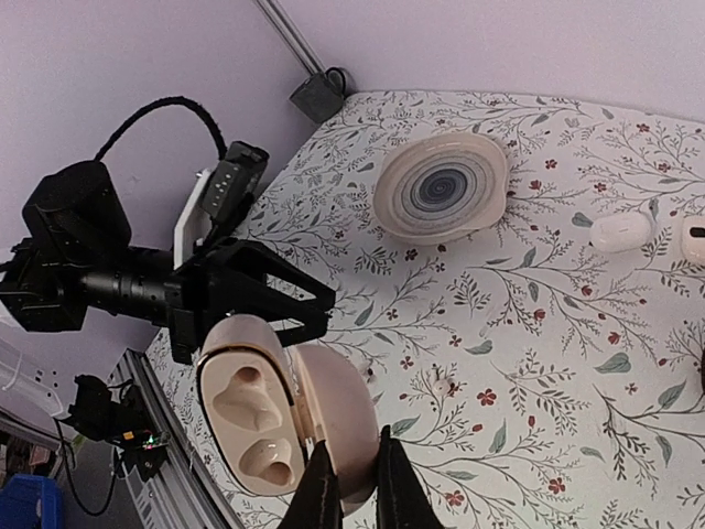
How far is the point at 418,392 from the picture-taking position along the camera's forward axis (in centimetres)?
35.0

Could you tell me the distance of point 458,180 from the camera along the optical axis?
0.465m

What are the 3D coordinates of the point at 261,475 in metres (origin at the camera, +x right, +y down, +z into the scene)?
(-0.026, 0.061, 0.094)

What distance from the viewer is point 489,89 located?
55.2 centimetres

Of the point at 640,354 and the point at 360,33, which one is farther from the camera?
the point at 360,33

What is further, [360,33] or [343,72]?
[343,72]

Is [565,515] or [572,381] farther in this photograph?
[572,381]

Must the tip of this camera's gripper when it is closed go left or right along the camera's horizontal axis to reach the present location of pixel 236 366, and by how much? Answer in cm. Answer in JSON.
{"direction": "left", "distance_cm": 3.0}

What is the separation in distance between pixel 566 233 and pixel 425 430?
24.9cm

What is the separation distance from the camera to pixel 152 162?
62.8 cm

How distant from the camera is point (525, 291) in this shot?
35.0 cm

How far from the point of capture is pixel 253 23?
0.657 meters

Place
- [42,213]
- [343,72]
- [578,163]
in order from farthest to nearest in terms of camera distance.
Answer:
[343,72], [578,163], [42,213]

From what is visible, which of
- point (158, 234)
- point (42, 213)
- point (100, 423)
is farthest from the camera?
point (158, 234)

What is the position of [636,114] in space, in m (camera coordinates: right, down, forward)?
(0.378, -0.198, 0.379)

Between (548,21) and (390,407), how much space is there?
1.662ft

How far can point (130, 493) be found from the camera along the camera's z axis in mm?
454

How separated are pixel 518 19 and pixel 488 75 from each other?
127 millimetres

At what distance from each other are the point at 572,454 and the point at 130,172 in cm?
76.9

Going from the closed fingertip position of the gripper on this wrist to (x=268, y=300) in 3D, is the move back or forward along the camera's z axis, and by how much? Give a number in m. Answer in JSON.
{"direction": "forward", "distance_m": 0.137}

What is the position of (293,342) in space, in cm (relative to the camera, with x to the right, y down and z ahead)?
(-3.9, 5.2, 24.1)

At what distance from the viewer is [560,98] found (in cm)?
46.4

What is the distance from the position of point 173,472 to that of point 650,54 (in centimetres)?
84.2

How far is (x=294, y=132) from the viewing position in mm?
814

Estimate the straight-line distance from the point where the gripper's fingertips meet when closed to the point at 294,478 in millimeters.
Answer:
21

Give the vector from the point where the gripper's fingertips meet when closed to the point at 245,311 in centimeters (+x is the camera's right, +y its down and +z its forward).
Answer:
(-7.1, -2.1, 14.1)

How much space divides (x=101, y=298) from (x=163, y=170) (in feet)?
1.586
